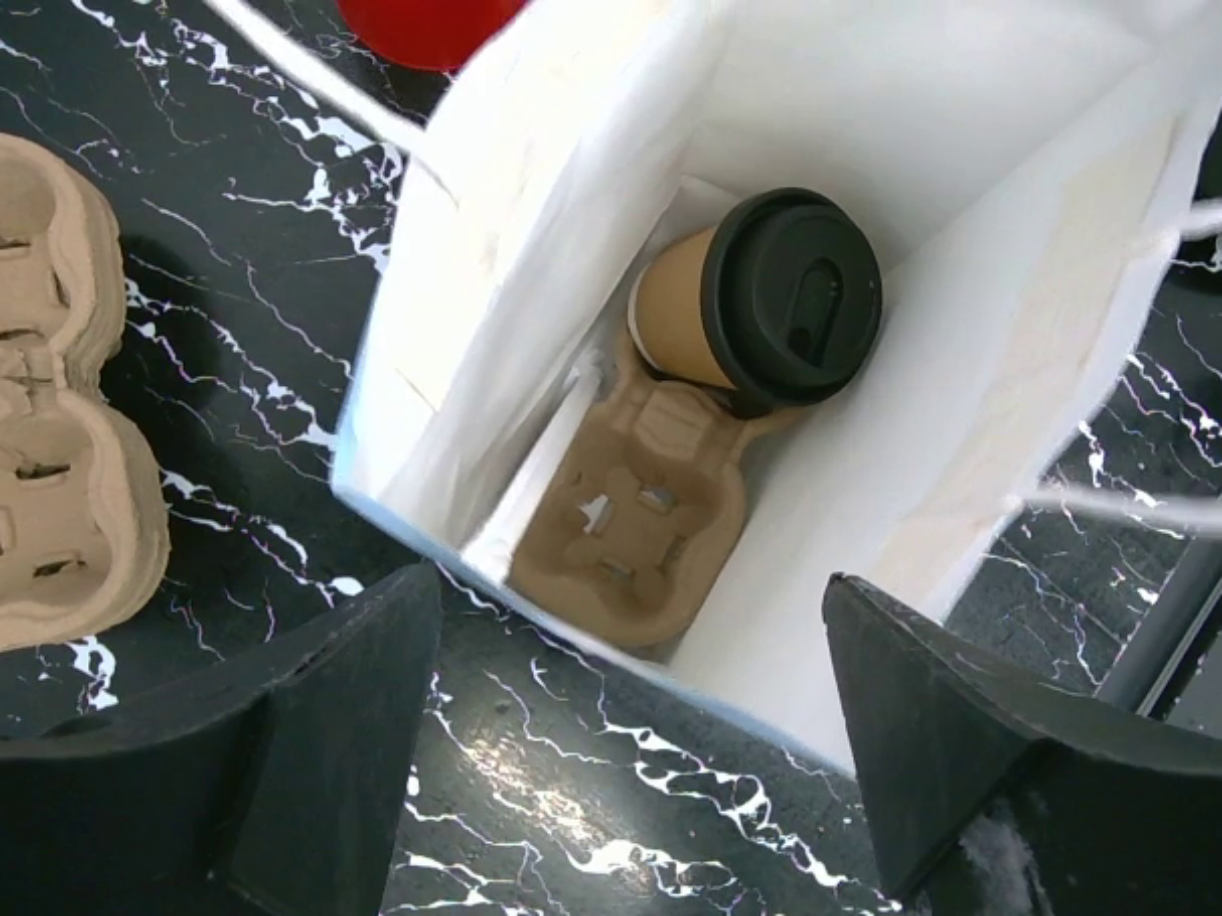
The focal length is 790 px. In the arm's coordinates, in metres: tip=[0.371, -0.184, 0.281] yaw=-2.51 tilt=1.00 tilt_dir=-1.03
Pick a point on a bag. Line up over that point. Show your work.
Bag: pixel (1009, 145)
Spot straight below the gripper: (573, 590)
Error right in the picture ≈ 0.129 m
Error up in the picture ≈ 0.146 m
Picture right, in the arm's axes = (cos(yaw), sin(yaw)) = (cos(-2.51), sin(-2.51)) = (-0.807, -0.590)
Picture up, in the arm's axes = (-sin(yaw), cos(yaw)) = (0.590, -0.807)
Move = error right × picture right + error up × picture up = 0.129 × (-0.807, -0.590) + 0.146 × (0.590, -0.807) = (-0.018, -0.194) m
Target = tip + move = (0.371, -0.184) + (-0.018, -0.194) = (0.353, -0.378) m
Distance to move = √((-0.018)² + (-0.194)²) = 0.195 m
Already lined up (within 0.02 m)? 0.195 ≥ 0.02, so no
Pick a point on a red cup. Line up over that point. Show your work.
Red cup: pixel (431, 35)
Spot straight below the gripper: (573, 590)
Error right in the picture ≈ -0.079 m
Error up in the picture ≈ 0.278 m
Picture right, in the arm's axes = (cos(yaw), sin(yaw)) = (cos(-2.51), sin(-2.51)) = (-0.807, -0.590)
Picture up, in the arm's axes = (-sin(yaw), cos(yaw)) = (0.590, -0.807)
Move = error right × picture right + error up × picture up = -0.079 × (-0.807, -0.590) + 0.278 × (0.590, -0.807) = (0.228, -0.178) m
Target = tip + move = (0.371, -0.184) + (0.228, -0.178) = (0.599, -0.362) m
Distance to move = √(0.228² + (-0.178)²) = 0.289 m
Already lined up (within 0.02 m)? 0.289 ≥ 0.02, so no
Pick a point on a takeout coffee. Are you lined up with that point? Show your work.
Takeout coffee: pixel (757, 307)
Spot straight below the gripper: (573, 590)
Error right in the picture ≈ 0.063 m
Error up in the picture ≈ 0.109 m
Picture right, in the arm's axes = (cos(yaw), sin(yaw)) = (cos(-2.51), sin(-2.51)) = (-0.807, -0.590)
Picture up, in the arm's axes = (-sin(yaw), cos(yaw)) = (0.590, -0.807)
Move = error right × picture right + error up × picture up = 0.063 × (-0.807, -0.590) + 0.109 × (0.590, -0.807) = (0.013, -0.125) m
Target = tip + move = (0.371, -0.184) + (0.013, -0.125) = (0.384, -0.309) m
Distance to move = √(0.013² + (-0.125)²) = 0.126 m
Lined up (within 0.02 m)? 0.126 ≥ 0.02, so no
